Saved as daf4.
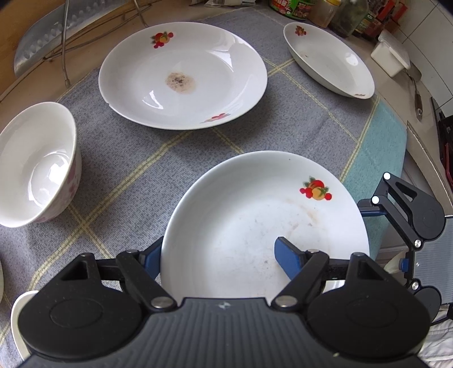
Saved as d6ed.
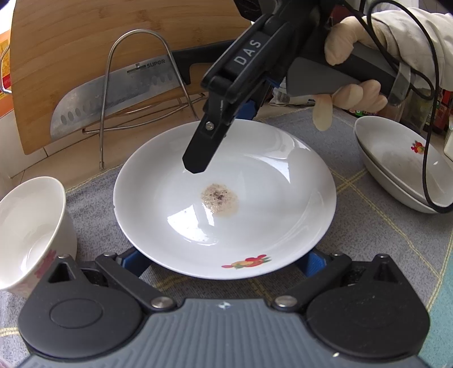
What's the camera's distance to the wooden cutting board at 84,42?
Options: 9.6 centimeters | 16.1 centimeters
16.1 centimeters
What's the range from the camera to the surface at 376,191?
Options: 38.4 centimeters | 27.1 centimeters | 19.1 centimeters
19.1 centimeters
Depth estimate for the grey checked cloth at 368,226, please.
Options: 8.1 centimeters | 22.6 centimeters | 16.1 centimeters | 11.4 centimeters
16.1 centimeters
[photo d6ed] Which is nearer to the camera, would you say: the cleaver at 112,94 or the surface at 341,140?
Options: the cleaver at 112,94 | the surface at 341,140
the cleaver at 112,94
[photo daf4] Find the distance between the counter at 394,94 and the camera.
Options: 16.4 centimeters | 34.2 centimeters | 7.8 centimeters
34.2 centimeters
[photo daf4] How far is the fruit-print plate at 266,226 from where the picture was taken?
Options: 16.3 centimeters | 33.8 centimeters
16.3 centimeters
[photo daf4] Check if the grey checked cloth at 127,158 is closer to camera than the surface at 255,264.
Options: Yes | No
No
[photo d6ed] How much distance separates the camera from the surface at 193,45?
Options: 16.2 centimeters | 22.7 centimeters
22.7 centimeters
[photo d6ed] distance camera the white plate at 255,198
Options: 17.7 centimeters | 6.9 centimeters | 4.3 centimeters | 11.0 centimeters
17.7 centimeters
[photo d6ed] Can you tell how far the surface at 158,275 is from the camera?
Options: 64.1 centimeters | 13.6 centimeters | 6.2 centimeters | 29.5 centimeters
13.6 centimeters
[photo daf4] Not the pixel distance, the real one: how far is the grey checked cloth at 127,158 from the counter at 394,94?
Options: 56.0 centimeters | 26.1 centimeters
56.0 centimeters
